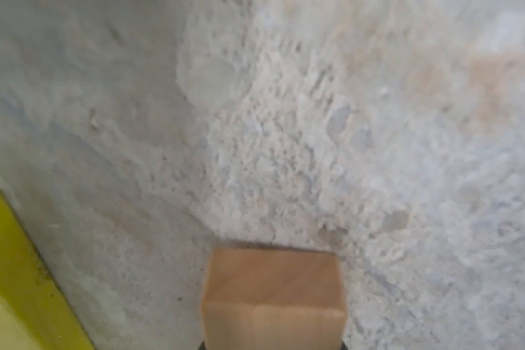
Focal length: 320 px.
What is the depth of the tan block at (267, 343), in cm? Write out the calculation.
Actual size ≈ 2.9 cm
Edge pixels: (205, 343), (342, 343)
Size in pixels = 342 - 205 = 137 px
Depth = focal length * actual size / size in pixels = 320 * 2.9 / 137 = 6.8 cm
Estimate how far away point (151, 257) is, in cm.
8.2
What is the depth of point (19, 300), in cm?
8.8
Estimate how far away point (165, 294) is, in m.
0.089
